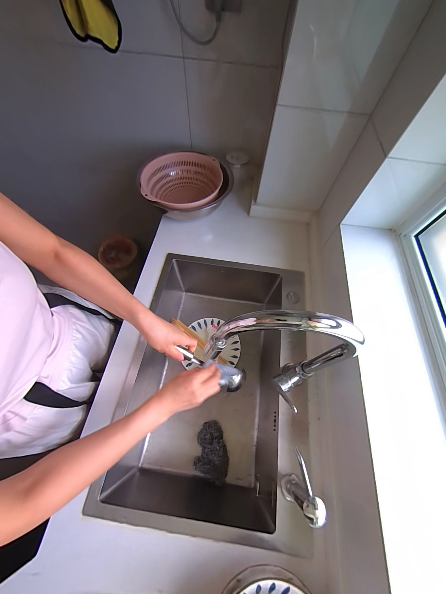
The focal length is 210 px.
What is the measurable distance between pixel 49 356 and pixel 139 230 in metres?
1.24

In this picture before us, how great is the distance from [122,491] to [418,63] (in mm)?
1073

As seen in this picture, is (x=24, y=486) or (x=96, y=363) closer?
(x=24, y=486)

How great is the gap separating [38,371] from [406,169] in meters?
0.78

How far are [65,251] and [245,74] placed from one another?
739 millimetres

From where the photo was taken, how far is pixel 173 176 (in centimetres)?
79.8

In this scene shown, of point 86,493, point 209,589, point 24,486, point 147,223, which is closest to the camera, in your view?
point 24,486

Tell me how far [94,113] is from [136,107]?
0.746 ft

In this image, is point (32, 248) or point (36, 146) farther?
point (36, 146)

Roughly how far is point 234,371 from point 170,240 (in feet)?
1.53

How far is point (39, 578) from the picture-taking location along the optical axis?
1.229 feet

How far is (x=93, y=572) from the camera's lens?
1.243ft

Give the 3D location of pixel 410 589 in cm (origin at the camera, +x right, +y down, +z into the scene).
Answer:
(32.2, 50.4, 36.5)

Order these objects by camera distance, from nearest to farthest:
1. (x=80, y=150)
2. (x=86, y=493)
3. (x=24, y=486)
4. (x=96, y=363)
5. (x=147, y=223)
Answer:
(x=24, y=486) < (x=86, y=493) < (x=96, y=363) < (x=80, y=150) < (x=147, y=223)

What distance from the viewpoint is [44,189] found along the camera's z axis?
1219 mm

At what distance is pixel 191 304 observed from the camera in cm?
85.2

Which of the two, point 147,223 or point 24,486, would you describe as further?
point 147,223

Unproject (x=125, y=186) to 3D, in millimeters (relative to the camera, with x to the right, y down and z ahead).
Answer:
(-532, -604, 1155)

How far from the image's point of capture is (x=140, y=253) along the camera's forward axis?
1.65 metres

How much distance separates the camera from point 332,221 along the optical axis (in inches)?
28.00

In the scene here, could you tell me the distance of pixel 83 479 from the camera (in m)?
0.32

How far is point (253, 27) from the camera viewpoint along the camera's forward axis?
1.885ft

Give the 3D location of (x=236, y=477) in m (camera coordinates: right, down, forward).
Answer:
(0.037, 0.510, 0.599)
